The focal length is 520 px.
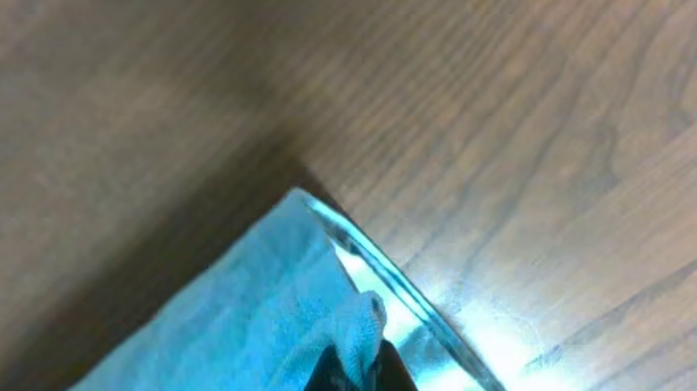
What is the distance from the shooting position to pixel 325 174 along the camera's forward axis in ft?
0.622

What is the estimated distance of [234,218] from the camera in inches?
7.51

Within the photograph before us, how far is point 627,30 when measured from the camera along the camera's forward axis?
18.7cm

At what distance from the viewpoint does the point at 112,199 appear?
0.188 m

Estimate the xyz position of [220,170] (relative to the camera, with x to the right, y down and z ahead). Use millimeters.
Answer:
(-46, -9, 188)

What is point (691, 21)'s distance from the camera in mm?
187

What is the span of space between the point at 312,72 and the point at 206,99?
39mm

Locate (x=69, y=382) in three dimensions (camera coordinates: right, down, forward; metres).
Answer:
(-0.106, 0.071, 0.197)

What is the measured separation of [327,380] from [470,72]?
0.140 m

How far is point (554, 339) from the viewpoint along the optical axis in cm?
20.1

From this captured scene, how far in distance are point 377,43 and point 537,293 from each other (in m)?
0.112

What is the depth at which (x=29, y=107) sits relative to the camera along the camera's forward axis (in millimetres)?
183

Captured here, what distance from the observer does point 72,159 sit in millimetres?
186

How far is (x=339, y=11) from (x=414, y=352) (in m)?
0.130

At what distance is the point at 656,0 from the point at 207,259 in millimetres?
191

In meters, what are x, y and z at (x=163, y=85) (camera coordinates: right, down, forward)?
(-0.066, -0.039, 0.184)

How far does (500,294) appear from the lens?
0.198 meters

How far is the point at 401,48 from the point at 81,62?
113 mm
